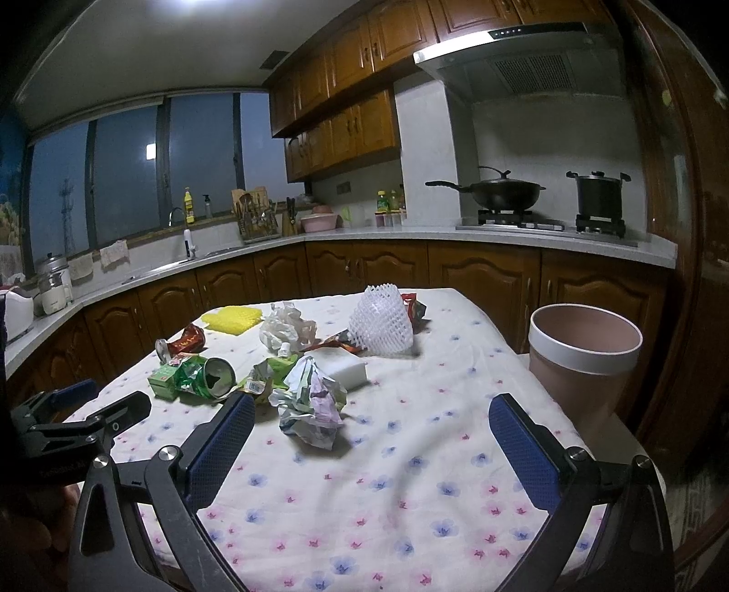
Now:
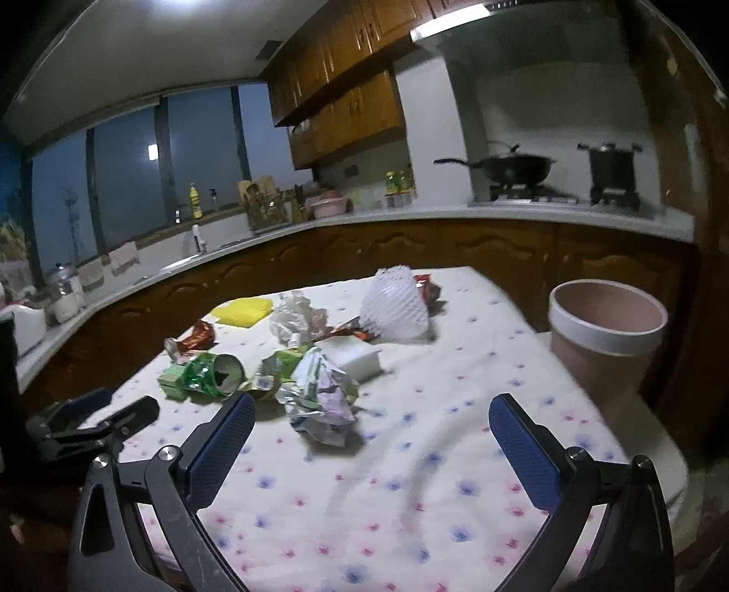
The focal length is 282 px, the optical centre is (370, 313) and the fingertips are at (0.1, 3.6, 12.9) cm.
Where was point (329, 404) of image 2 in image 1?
[321, 408]
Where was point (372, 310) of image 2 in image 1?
[361, 325]
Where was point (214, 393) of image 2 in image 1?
[206, 395]
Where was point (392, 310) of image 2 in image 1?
[379, 326]
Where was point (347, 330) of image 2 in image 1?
[336, 342]
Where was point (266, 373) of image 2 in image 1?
[258, 378]
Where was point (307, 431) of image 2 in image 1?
[297, 433]
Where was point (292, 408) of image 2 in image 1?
[284, 411]
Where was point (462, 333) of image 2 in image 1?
[445, 350]
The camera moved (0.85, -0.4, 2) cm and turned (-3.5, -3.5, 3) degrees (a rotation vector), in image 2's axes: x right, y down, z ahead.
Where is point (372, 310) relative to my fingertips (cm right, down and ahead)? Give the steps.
In image 1: (361, 325)
Lens distortion: small
Without the rotation = (361, 325) rotated by (3.5, 3.5, -3) degrees = (378, 308)
Parallax in x = 378 - 372 = 6 px, too small to triangulate
Depth by eye ≈ 38.2 cm
Right of the camera ≈ 0.4 cm
Down from the camera ≈ -0.3 cm
From the fingertips = (right, down, depth) - fingertips = (0.4, -0.3, 38.2) - (0.1, 3.6, 12.9) = (0.3, -3.9, 25.3) cm
If I closed now, would that point be between the fingertips? no
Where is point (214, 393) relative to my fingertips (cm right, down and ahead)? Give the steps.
In image 1: (206, 395)
Lens distortion: too large to triangulate
Depth by eye ≈ 29.9 cm
Right of the camera ≈ -19.1 cm
Down from the camera ≈ 9.9 cm
From the fingertips = (right, down, depth) - fingertips = (-19.1, 9.9, 29.9) - (0.1, 3.6, 12.9) = (-19.2, 6.3, 17.0) cm
If I closed now, would that point be between the fingertips? no
